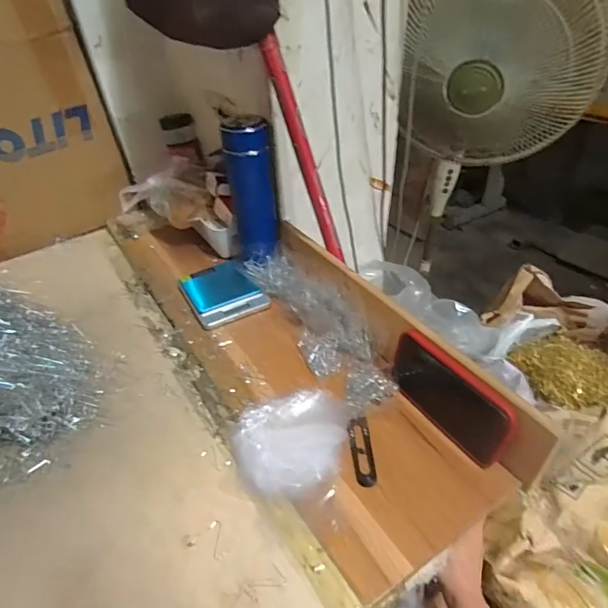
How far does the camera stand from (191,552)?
1.257ft

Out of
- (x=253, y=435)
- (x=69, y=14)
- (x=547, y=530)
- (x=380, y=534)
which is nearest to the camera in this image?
(x=380, y=534)

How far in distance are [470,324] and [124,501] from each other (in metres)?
0.608

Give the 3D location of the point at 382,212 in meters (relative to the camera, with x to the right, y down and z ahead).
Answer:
(0.141, -0.158, 0.804)

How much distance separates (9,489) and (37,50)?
615 millimetres

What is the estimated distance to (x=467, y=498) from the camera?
1.345 ft

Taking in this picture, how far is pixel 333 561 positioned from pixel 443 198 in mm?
1014

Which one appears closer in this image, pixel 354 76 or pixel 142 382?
pixel 142 382

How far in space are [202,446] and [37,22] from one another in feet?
2.117

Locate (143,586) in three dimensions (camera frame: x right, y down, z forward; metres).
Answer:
(-0.138, 0.245, 0.363)

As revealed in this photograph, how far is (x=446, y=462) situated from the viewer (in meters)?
0.440

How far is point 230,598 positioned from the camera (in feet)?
1.149

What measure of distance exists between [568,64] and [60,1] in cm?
80.0

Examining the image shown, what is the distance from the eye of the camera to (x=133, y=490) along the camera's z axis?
1.442 feet

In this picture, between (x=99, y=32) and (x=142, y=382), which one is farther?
(x=99, y=32)

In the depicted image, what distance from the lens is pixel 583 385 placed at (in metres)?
0.751

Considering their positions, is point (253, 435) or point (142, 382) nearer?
point (253, 435)

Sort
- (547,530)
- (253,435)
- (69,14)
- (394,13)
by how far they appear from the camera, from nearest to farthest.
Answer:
(253,435) → (547,530) → (394,13) → (69,14)

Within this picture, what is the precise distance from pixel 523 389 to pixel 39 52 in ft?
3.003

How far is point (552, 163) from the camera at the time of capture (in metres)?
2.225

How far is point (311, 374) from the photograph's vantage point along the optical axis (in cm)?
53.8

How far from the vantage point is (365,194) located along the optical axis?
76.6 cm

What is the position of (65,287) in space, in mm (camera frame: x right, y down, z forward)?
(-378, -22, 719)
